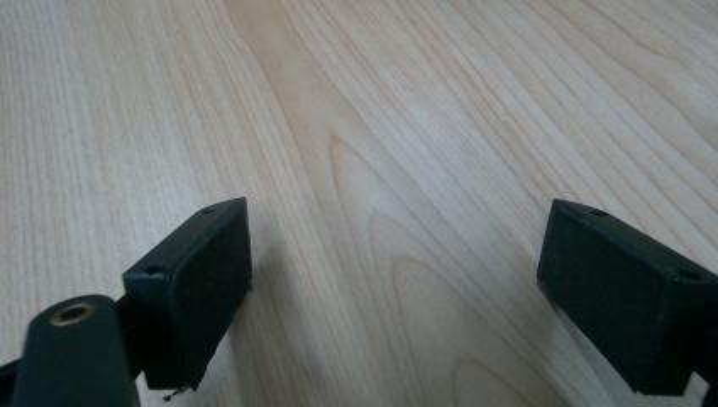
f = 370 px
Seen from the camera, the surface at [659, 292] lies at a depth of 2.4 inches.
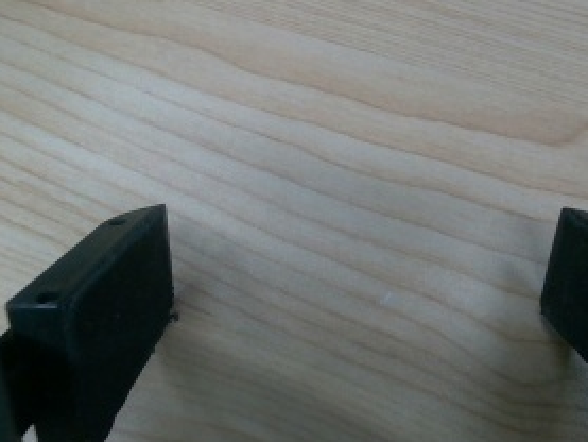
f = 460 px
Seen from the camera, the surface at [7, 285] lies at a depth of 4.2 inches.
